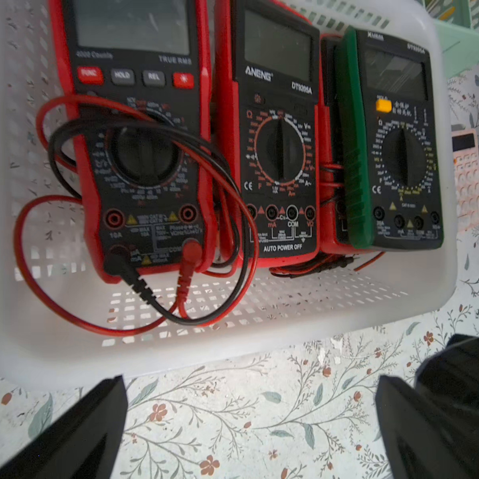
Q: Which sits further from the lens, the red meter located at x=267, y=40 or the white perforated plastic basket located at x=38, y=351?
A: The red meter.
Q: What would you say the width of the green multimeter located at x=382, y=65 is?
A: 81mm.
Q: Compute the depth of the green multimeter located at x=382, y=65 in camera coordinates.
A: 221mm.
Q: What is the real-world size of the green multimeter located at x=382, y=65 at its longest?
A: 168mm.
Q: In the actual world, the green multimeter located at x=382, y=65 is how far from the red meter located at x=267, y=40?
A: 99mm.
